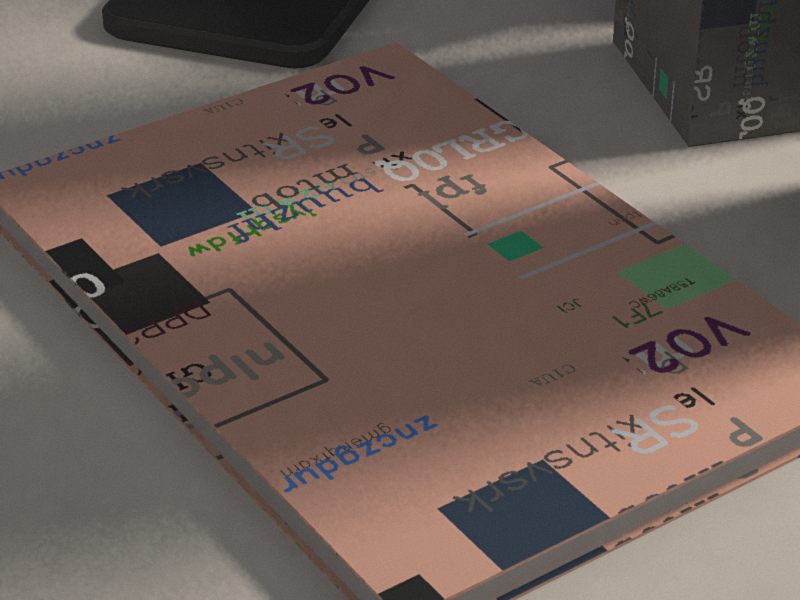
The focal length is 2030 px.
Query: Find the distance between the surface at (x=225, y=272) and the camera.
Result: 53.1 cm
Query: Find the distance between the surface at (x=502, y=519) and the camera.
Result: 45.3 cm
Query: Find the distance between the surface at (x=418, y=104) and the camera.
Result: 60.1 cm
